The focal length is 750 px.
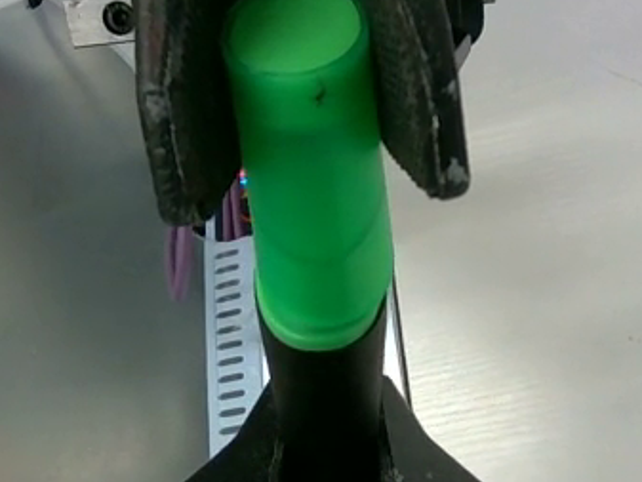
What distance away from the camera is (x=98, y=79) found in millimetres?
616

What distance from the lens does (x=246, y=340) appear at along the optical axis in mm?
471

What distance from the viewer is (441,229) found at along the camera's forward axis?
0.449m

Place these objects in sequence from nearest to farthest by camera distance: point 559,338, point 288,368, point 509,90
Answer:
point 288,368 < point 559,338 < point 509,90

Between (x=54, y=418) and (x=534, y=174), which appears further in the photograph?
(x=54, y=418)

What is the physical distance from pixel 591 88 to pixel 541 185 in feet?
0.224

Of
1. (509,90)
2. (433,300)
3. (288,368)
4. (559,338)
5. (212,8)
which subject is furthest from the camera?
(509,90)

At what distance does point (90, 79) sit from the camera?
0.619 meters

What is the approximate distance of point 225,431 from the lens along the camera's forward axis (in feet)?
1.484

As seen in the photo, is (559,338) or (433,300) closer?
(559,338)

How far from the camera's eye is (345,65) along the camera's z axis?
0.209ft

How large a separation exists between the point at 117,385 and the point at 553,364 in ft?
0.930

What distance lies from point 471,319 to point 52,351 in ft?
0.983

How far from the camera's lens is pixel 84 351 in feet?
1.704

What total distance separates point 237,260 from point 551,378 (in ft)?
0.710

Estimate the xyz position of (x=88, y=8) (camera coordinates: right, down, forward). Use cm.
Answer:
(-4.1, -4.1, 13.6)

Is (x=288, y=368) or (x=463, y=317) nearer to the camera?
(x=288, y=368)

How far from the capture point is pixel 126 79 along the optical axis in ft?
1.981

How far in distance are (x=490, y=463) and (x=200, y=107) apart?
0.364m

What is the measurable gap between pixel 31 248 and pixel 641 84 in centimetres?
44.3

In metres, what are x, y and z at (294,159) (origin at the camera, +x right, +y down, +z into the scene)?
(-0.002, -0.007, 0.068)

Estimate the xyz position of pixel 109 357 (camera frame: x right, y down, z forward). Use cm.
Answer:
(-14.4, 8.0, 50.8)

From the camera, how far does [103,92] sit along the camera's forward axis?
1.993ft
